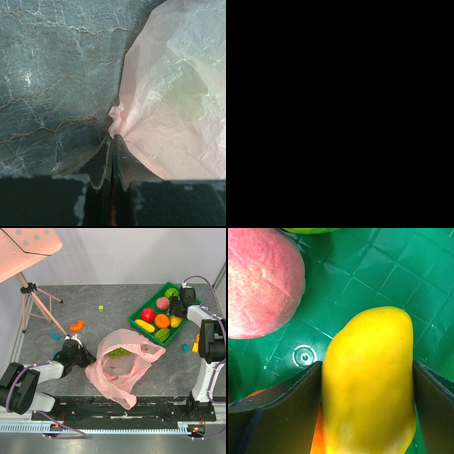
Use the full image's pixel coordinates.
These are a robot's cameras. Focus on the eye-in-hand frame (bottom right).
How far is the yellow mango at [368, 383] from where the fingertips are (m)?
0.033 meters.

